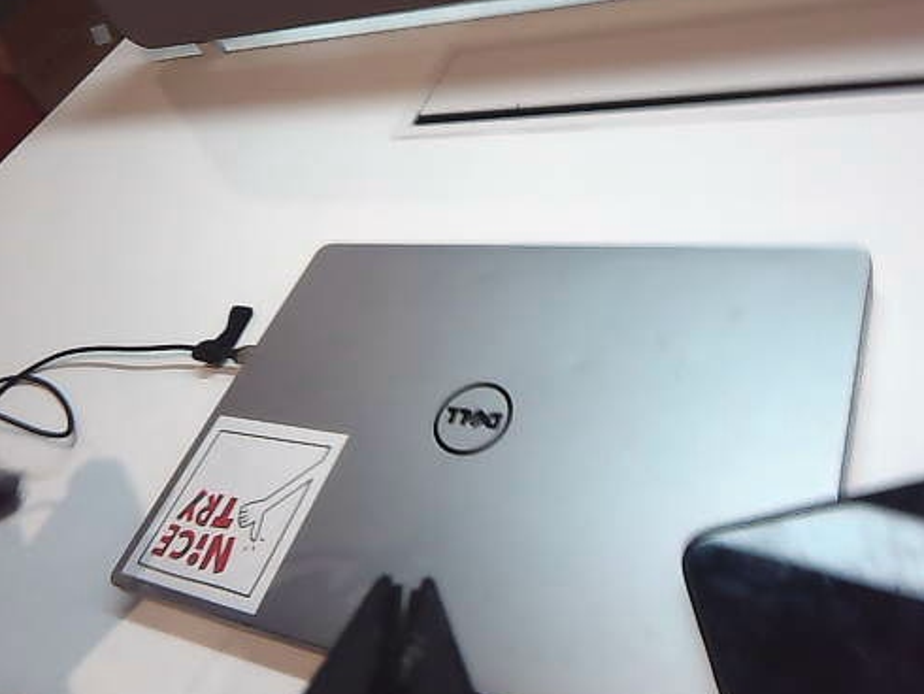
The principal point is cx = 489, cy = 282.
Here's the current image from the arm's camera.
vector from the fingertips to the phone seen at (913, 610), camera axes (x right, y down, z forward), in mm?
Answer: (147, 70, 186)
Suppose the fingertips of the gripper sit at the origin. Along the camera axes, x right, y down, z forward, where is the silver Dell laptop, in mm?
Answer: (20, 29, 298)
